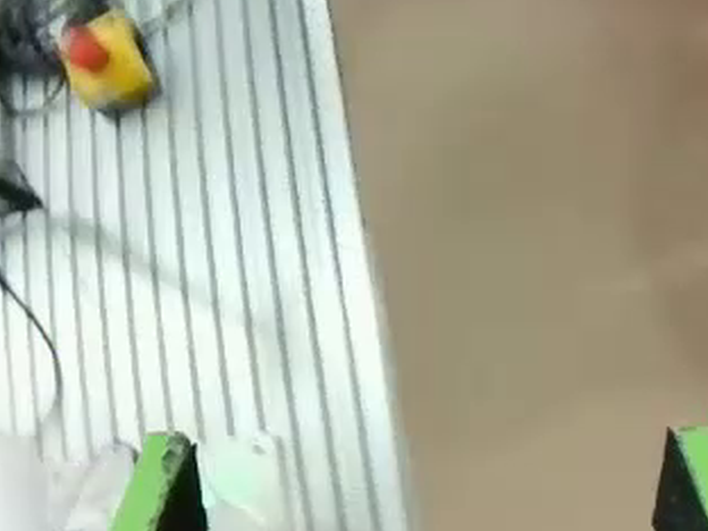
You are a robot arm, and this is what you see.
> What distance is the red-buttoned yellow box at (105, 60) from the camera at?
77.3 cm
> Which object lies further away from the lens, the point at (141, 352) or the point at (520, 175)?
the point at (141, 352)
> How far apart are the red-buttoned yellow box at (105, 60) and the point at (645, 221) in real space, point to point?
53.4 cm
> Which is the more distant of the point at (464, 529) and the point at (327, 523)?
the point at (327, 523)
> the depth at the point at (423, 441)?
55.2 cm
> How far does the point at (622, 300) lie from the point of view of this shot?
54.0 cm
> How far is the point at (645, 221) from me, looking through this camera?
54.6 cm
